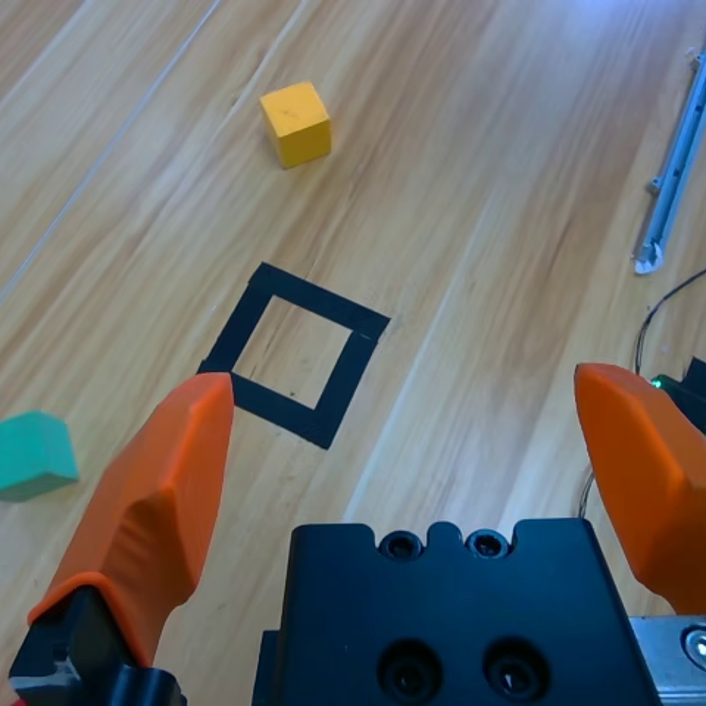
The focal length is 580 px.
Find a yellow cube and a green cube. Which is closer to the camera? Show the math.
Yellow cube: at (297, 118), depth: about 41.1 cm
Green cube: at (22, 455), depth: about 33.3 cm
Comparison: 33.3 < 41.1
Closer: green cube
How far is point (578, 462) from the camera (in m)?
0.379
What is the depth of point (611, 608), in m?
0.073
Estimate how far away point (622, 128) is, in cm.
46.2
